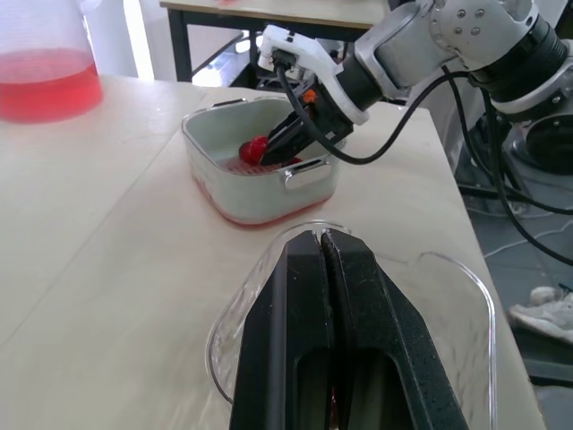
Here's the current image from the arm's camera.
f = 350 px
What depth would a depth sensor at the camera report for the white basin? Give it in inches. Return JSON.
Answer: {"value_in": 12.4}
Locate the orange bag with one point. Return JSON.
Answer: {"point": null}
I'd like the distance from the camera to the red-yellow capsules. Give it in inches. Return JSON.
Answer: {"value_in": null}
